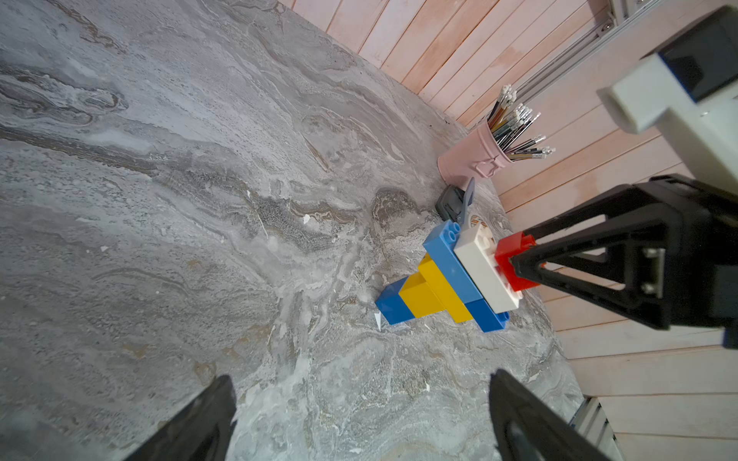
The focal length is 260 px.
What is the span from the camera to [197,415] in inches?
2.89

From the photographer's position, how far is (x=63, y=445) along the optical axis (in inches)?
5.14

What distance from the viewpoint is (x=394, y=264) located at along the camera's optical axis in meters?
0.335

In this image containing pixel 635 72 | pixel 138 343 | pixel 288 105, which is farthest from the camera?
pixel 288 105

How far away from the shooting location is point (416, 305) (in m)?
0.258

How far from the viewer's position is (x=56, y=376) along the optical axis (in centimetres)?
13.7

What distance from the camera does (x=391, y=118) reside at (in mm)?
489

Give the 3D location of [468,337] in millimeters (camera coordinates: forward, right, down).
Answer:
(373, 153, 138)

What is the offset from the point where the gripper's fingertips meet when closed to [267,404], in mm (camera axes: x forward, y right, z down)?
(96, -70, 66)

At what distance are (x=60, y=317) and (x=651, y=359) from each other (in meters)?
0.868

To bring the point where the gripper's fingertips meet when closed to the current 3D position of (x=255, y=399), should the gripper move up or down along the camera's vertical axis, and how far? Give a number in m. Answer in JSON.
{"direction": "down", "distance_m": 0.061}

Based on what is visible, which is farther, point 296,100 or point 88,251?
point 296,100

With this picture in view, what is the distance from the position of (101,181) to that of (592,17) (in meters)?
0.906

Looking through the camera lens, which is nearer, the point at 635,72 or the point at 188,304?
the point at 635,72

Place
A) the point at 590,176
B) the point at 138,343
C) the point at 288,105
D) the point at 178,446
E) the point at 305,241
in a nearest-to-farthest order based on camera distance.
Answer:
the point at 178,446, the point at 138,343, the point at 305,241, the point at 288,105, the point at 590,176

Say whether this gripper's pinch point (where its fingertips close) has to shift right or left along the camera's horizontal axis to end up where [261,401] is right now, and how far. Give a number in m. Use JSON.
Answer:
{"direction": "left", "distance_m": 0.074}

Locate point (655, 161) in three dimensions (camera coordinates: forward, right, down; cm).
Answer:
(53.4, 60.6, -14.5)

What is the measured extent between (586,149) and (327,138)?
2.097 ft

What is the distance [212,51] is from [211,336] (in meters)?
0.287

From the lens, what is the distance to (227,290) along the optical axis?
8.05 inches

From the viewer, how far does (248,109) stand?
0.944 feet

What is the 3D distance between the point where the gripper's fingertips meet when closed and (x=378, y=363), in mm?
184

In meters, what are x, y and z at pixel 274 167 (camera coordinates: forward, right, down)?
(0.279, -0.095, -0.069)

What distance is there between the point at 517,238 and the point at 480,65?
578 millimetres

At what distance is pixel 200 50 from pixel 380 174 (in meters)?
0.254

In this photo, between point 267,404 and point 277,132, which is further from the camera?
point 277,132

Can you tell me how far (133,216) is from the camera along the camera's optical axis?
18.6 centimetres
